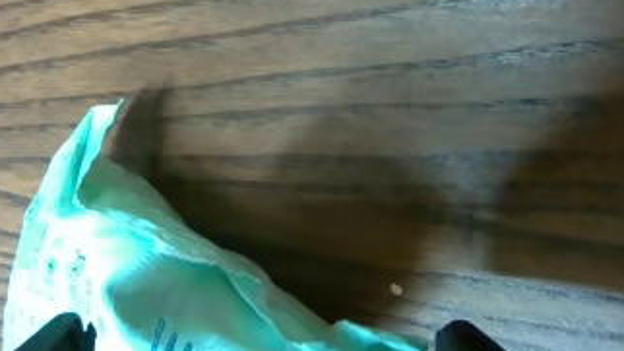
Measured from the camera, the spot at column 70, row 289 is 114 millimeters away.
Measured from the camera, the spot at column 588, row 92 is 94 millimeters away.
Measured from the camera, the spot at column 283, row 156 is 119 millimeters away.
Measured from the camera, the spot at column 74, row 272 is 114 millimeters away.
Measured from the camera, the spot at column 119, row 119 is 132 millimeters away.
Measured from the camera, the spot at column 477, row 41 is 98 millimeters away.
